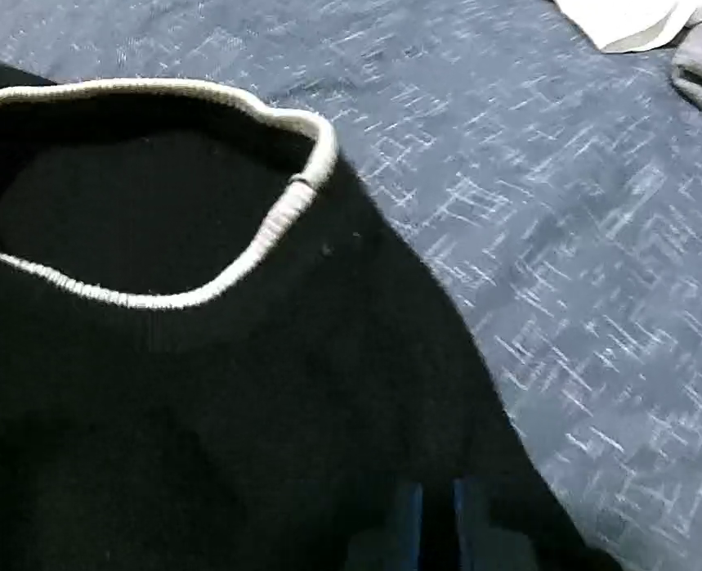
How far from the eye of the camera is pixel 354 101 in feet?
0.624

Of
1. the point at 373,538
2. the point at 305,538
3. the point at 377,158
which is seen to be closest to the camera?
the point at 373,538

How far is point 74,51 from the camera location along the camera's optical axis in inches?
8.16

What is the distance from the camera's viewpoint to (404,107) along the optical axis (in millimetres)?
190

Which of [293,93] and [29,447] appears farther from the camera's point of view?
[293,93]

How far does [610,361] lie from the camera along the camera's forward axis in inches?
5.59

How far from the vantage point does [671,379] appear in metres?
0.140

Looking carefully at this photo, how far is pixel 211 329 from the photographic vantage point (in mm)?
133

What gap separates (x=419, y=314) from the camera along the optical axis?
0.144m

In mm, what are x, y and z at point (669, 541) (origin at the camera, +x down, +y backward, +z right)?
(74, -114, 93)

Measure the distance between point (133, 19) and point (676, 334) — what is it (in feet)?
0.938

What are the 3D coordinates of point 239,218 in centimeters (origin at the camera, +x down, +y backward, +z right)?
(-2.1, -15.1, -3.4)

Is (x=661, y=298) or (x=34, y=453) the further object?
(x=661, y=298)

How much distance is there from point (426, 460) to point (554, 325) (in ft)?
0.199

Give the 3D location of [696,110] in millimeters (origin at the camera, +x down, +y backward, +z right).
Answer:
(-103, -212, 177)

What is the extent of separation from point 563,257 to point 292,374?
0.318 ft

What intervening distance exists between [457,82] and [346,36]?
2.23 inches

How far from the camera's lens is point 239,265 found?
0.137 meters

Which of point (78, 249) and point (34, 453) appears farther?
point (78, 249)

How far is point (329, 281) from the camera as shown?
0.142 m

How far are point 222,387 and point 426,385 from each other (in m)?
0.054

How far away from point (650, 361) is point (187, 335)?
5.60 inches

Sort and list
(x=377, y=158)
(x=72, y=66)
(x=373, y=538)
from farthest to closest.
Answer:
1. (x=72, y=66)
2. (x=377, y=158)
3. (x=373, y=538)
